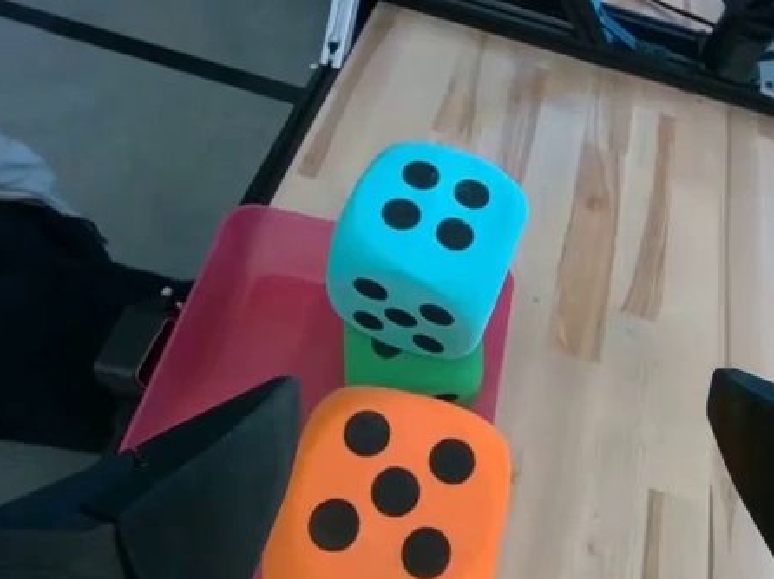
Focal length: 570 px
Suppose the gripper picks items starting from the bottom of the frame and working up. Which of the orange die at pixel (x=382, y=552) or the teal die at pixel (x=431, y=222) does it pick second?
the teal die
Which of the teal die at pixel (x=431, y=222) or the orange die at pixel (x=382, y=552) leaves more empty space between itself and the top of the image?
the orange die
